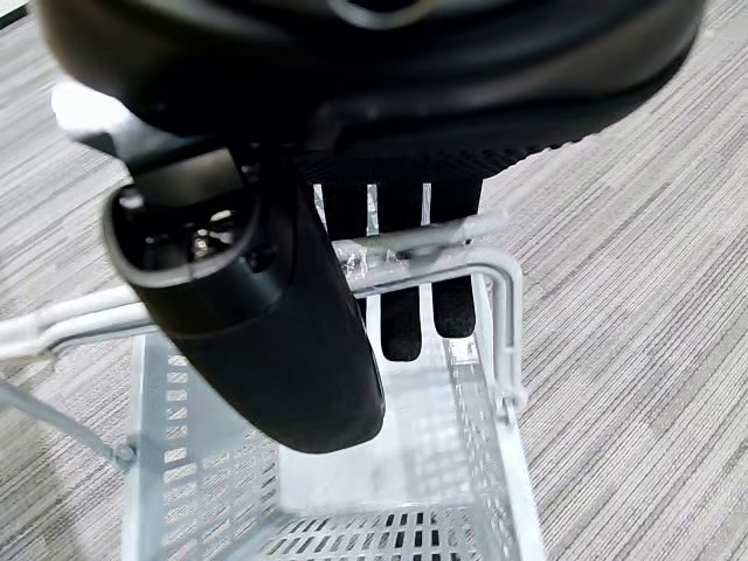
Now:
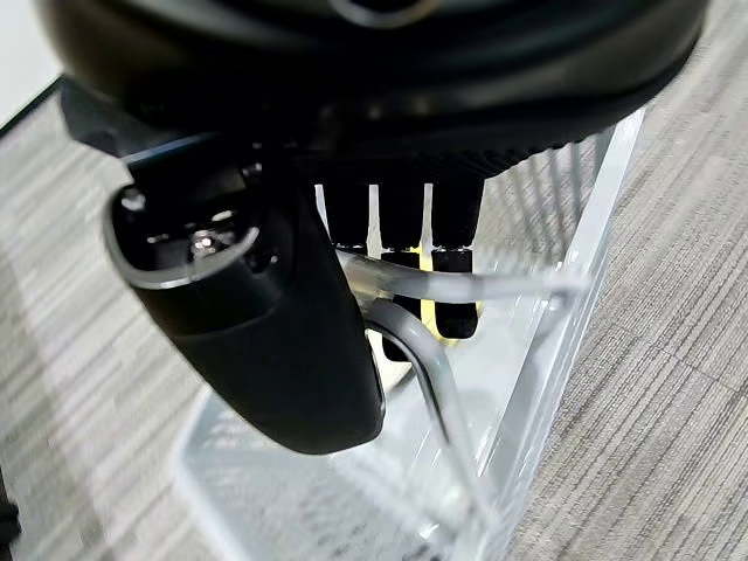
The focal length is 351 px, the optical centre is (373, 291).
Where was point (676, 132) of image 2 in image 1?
hidden
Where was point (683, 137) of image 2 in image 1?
hidden
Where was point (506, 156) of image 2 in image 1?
on the gripper
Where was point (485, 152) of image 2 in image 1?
on the gripper
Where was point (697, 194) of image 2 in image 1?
[549, 165]
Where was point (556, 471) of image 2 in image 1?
hidden
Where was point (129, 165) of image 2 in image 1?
on the gripper
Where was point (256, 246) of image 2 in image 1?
on the gripper
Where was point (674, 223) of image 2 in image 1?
[527, 183]
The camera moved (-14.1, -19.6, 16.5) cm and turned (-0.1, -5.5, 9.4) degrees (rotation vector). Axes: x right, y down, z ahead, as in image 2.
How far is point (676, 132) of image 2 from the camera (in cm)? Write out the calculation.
Same point in image 1: hidden, so can't triangulate
Depth by eye ≈ 69.3 cm
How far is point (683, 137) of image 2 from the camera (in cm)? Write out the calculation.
Same point in image 1: hidden, so can't triangulate
Depth by eye ≈ 68.3 cm
